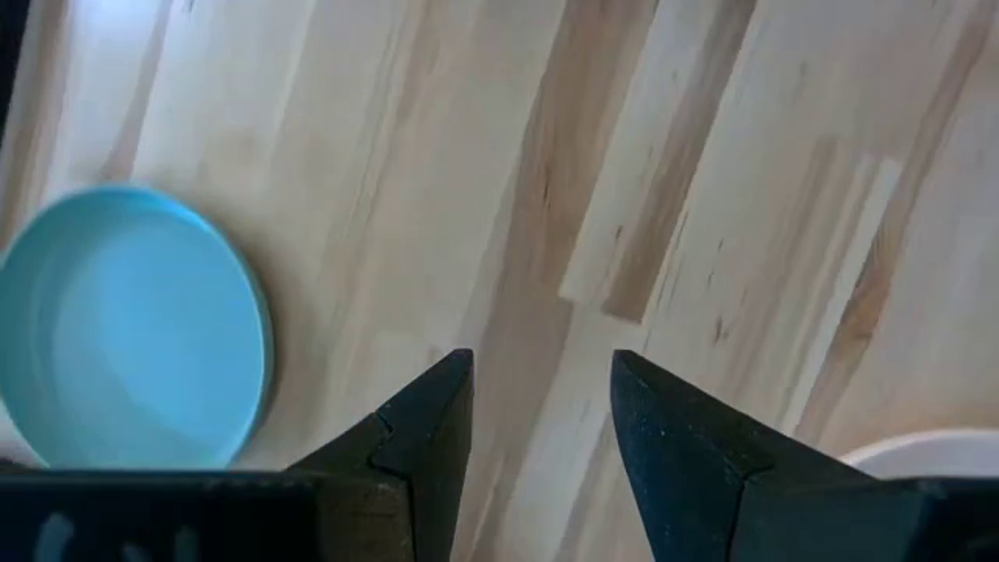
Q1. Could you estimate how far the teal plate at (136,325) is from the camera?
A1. approximately 0.308 metres

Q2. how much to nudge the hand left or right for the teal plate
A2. 0.236 metres left

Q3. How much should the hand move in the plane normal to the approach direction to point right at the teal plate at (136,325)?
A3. 0.236 metres left / 0.073 metres down

